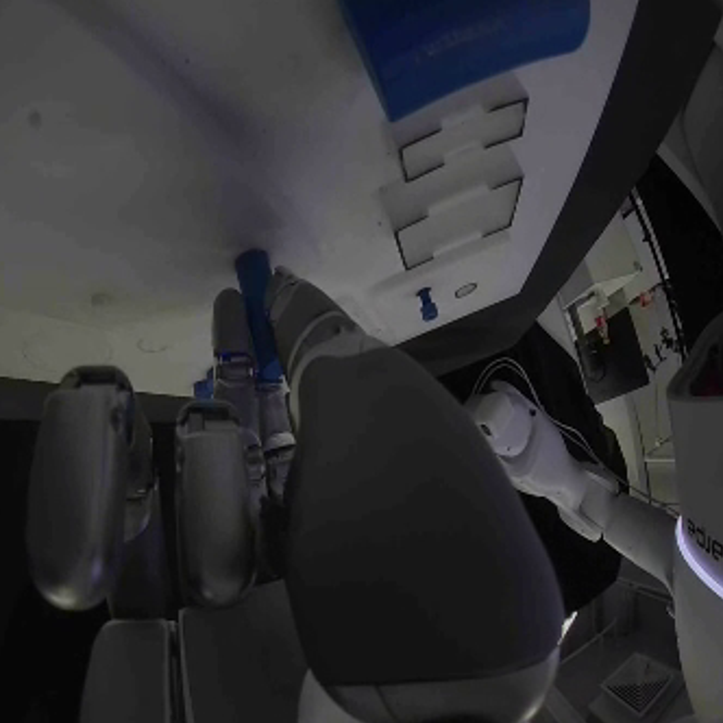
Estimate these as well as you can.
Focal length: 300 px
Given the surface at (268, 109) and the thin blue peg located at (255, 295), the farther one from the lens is the thin blue peg located at (255, 295).
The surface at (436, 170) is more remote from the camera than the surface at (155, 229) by 1.0 inches.
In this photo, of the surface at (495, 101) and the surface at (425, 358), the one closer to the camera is the surface at (495, 101).
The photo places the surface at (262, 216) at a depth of 4.3 inches.
